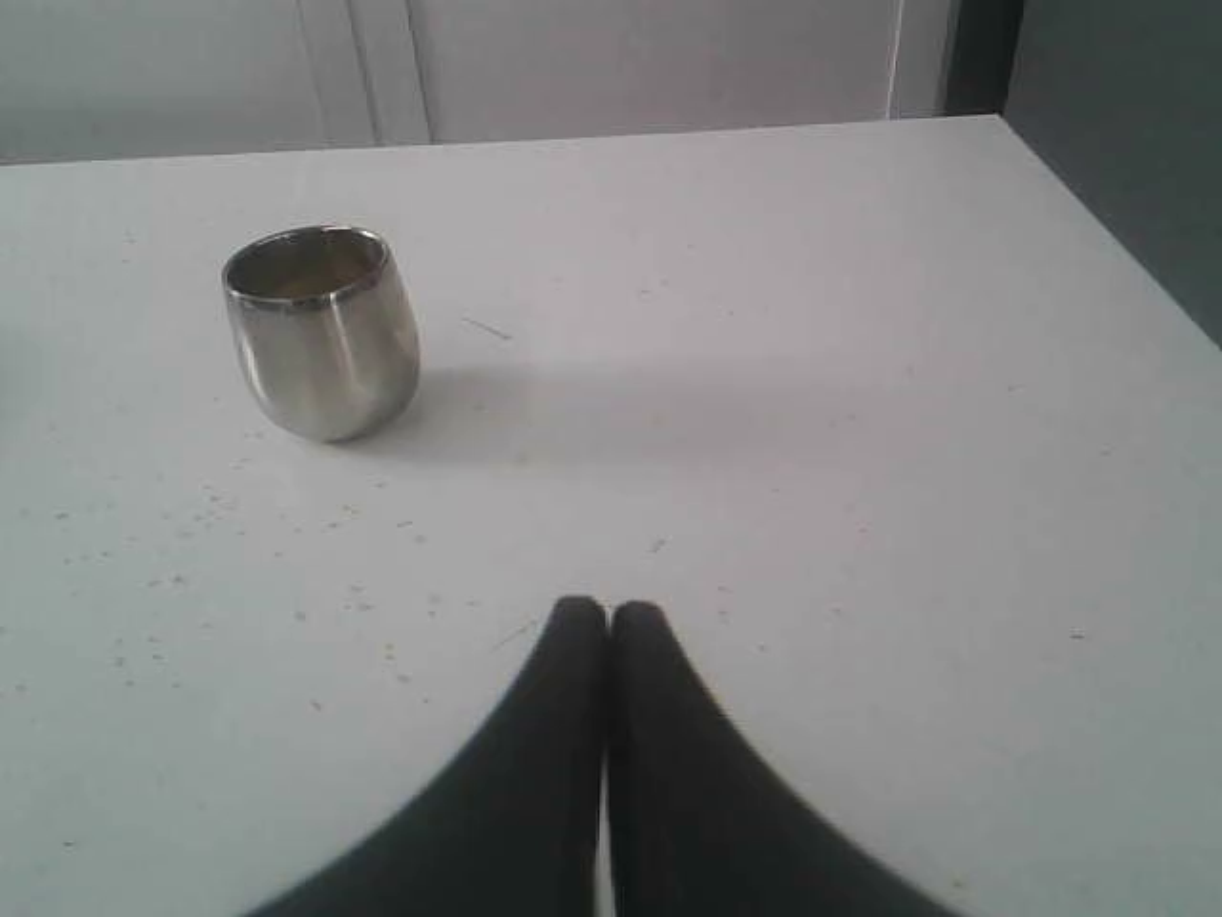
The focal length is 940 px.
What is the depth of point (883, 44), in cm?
107.9
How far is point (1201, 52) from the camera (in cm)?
65.2
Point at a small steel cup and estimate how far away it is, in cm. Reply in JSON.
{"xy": [319, 314], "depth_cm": 37.0}
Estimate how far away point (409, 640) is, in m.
0.33
